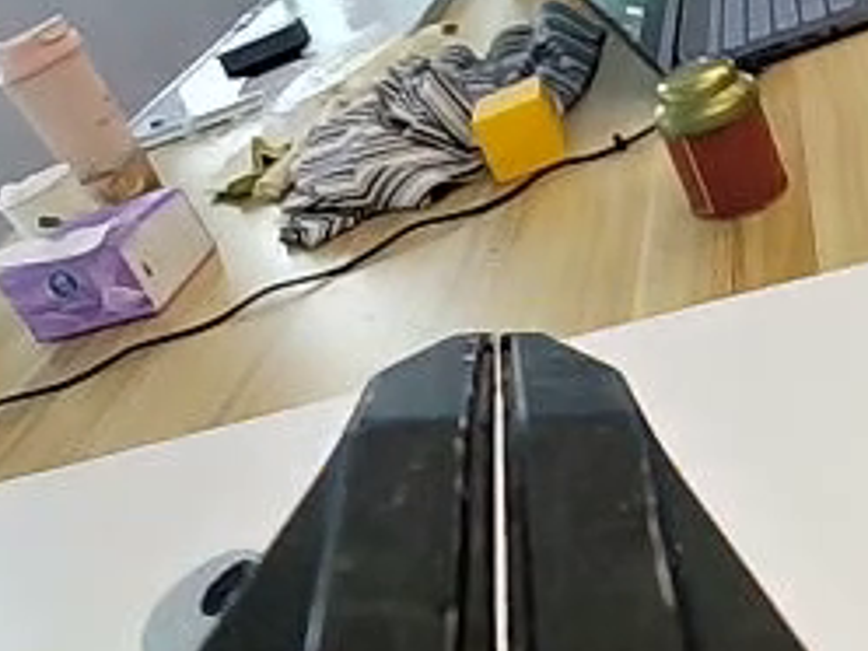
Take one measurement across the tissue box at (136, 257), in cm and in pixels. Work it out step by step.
True size ≈ 15.4 cm
Edges: (13, 307), (205, 230)
Apparent size = √((205 − 13)² + (307 − 230)²) = 207 px
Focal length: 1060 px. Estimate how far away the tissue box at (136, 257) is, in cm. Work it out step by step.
Distance from the camera = focal length × true size ÷ apparent size = 1060 × 15.4 ÷ 207 = 78.9 cm
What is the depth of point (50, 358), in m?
0.809
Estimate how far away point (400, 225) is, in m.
0.720
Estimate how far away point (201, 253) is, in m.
0.841
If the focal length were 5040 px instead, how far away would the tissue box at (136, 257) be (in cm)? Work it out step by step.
Distance from the camera = focal length × true size ÷ apparent size = 5040 × 15.4 ÷ 207 = 375.0 cm
